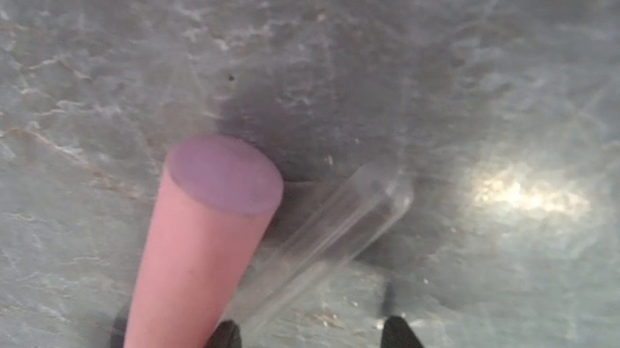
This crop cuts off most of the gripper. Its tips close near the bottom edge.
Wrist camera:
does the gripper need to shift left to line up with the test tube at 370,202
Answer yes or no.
No.

